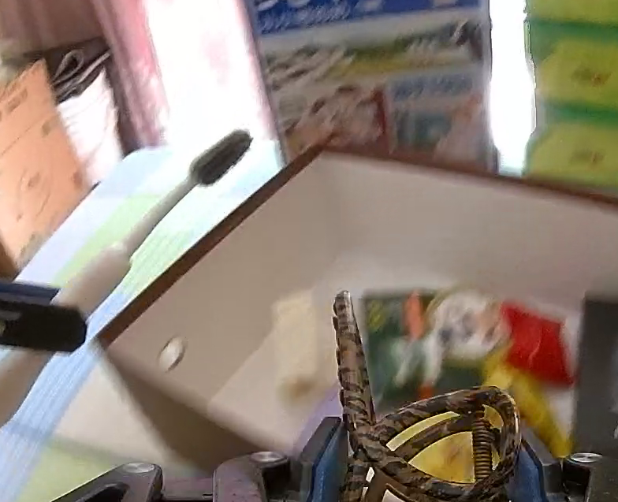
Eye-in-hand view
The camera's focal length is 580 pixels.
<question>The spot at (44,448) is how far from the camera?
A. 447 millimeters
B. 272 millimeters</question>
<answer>A</answer>
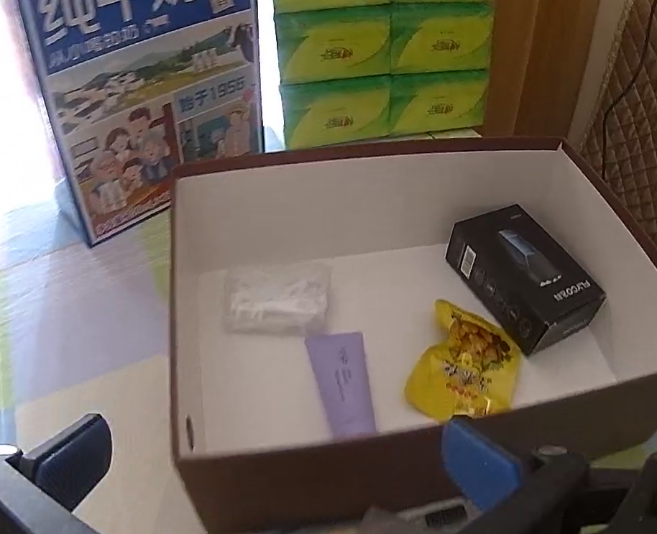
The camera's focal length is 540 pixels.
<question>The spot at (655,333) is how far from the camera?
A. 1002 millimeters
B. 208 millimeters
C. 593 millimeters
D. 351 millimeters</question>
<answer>D</answer>
